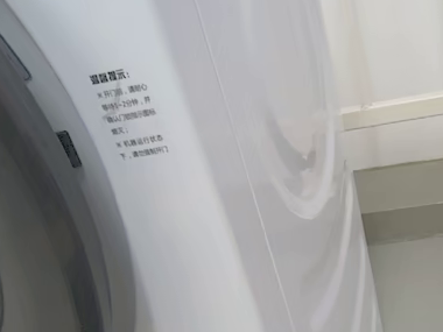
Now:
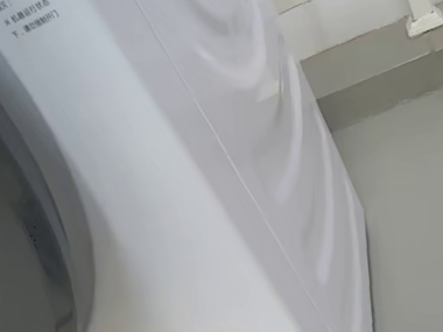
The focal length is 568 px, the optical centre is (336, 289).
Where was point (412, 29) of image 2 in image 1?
out of view
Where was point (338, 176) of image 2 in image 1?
[367, 301]
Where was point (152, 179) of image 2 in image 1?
[207, 300]
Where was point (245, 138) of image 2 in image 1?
[297, 267]
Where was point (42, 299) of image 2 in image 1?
out of view
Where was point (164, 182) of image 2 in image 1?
[218, 304]
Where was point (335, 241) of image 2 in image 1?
out of view
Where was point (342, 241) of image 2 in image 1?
out of view
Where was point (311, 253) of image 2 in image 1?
out of view
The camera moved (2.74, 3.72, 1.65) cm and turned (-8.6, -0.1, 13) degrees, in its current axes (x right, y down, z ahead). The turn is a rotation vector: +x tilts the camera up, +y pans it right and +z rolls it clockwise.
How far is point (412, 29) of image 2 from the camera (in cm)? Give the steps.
In image 1: out of view, so can't triangulate
Estimated depth ~ 100.0 cm
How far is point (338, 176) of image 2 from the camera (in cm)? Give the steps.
In image 1: (367, 301)
Lens distortion: small
Without the rotation = (367, 301) rotated by (8.6, 0.1, -13) degrees = (360, 209)
Parallax in y = 209 - 176 = 33 px
Pixels from centre = 209 - 289 = -80 px
Depth = (focal length * move down - pixels from centre * move ahead) / parallax = (568 * 3.72 - (-80) * 1.65) / 33 = (2112.96 - (-132)) / 33 = 2244.96 / 33 = 68.0 cm
